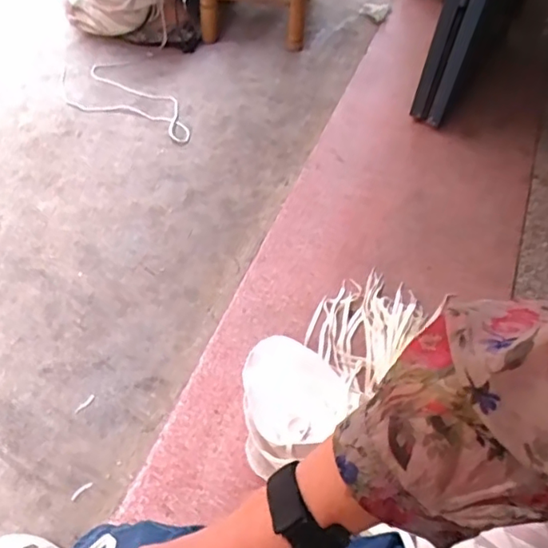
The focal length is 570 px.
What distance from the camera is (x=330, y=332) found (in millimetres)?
1070

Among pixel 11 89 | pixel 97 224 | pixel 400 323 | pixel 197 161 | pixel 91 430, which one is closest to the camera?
pixel 91 430

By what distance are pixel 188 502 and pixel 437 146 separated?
102.6cm

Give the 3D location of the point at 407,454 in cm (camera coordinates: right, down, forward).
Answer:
(7.3, 9.9, 31.0)

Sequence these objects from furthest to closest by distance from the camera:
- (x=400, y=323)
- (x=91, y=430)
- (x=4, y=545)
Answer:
1. (x=400, y=323)
2. (x=91, y=430)
3. (x=4, y=545)

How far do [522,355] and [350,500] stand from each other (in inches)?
4.92

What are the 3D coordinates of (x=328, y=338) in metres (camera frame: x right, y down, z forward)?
(0.103, 0.121, 1.064)

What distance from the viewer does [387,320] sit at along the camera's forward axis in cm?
107.4

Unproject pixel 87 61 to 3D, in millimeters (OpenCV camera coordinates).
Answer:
(-537, -613, 1629)

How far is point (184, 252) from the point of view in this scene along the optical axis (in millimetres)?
1202

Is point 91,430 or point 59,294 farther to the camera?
point 59,294

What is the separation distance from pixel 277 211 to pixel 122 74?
673 mm

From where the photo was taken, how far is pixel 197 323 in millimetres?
1079

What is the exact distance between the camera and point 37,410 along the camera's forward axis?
3.135 ft

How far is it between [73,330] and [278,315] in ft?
1.26

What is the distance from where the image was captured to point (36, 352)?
1.03 m

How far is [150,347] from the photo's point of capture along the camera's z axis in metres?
1.04

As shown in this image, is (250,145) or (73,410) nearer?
(73,410)

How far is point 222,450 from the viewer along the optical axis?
0.91 meters

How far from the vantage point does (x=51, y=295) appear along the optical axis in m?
1.11

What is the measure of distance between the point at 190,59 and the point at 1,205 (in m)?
0.71

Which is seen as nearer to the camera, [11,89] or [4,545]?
[4,545]

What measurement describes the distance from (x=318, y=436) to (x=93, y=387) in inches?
15.91
